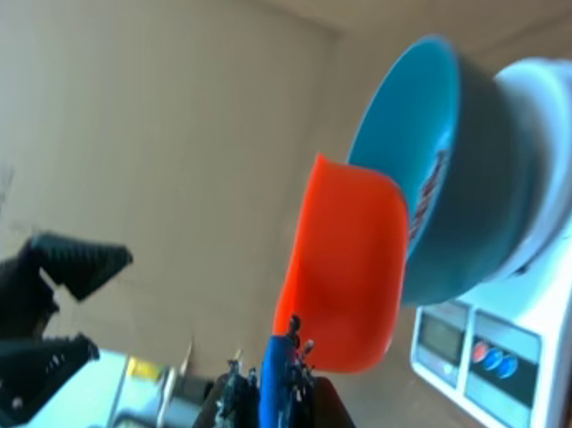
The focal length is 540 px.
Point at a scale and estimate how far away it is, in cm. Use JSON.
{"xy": [498, 339], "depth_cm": 31.0}
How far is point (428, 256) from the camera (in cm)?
26.5
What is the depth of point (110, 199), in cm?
105.3
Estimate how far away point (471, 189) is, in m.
0.26
